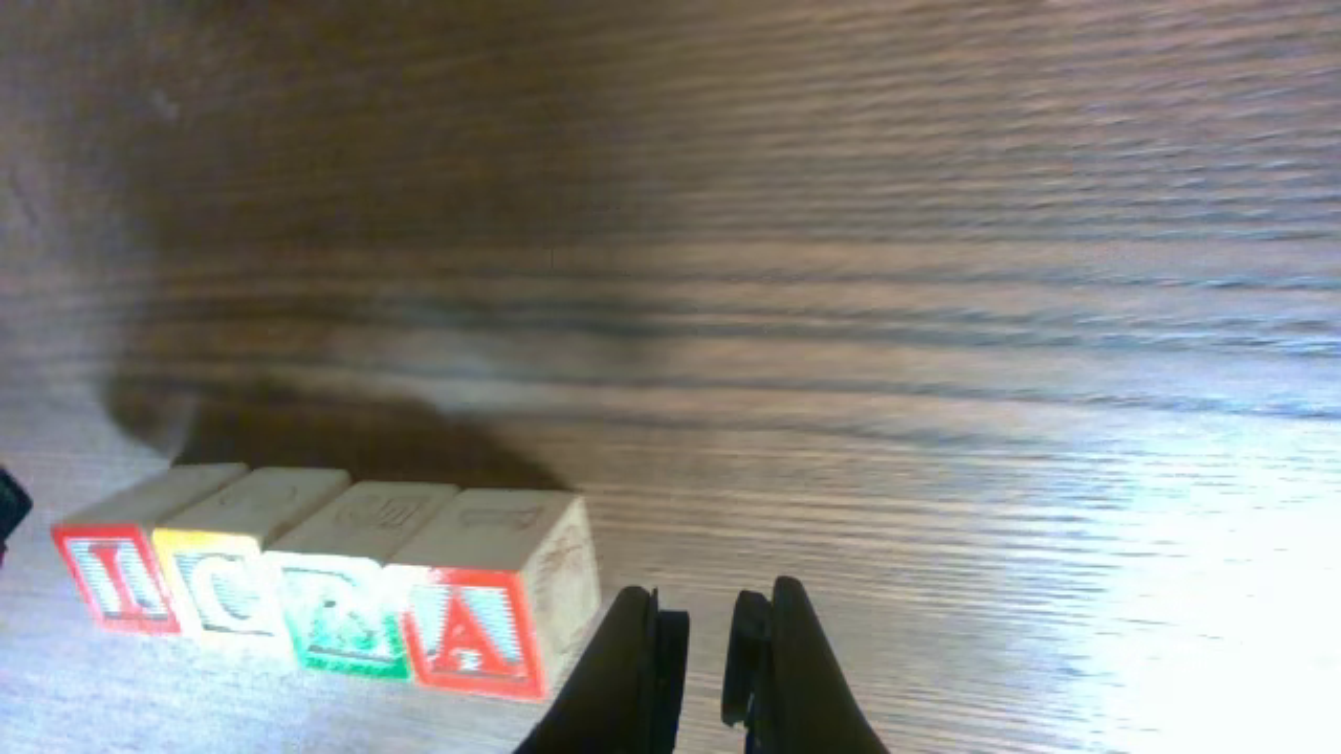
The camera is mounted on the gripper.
1. Tell me the distance from the viewpoint to the block at (x=495, y=585). Roughly is fine.
5 in.
2. Width of the block at (x=495, y=585) greater than 3.3 in?
Nope.
